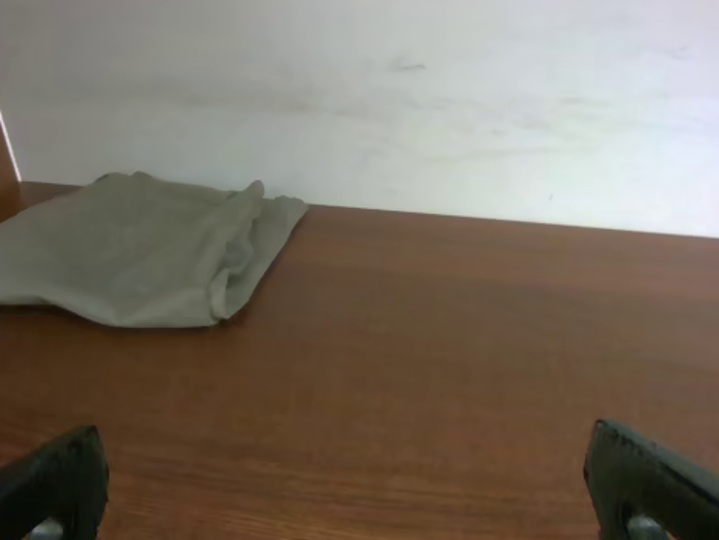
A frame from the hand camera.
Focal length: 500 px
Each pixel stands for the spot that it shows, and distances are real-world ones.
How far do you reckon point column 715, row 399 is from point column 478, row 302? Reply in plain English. Roughly 7.5 inches.
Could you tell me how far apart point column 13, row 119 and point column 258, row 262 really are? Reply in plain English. About 17.5 inches, straight-line.
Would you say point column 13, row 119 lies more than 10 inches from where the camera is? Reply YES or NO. YES
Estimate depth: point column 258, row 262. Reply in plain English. It's roughly 19.5 inches from the lens.
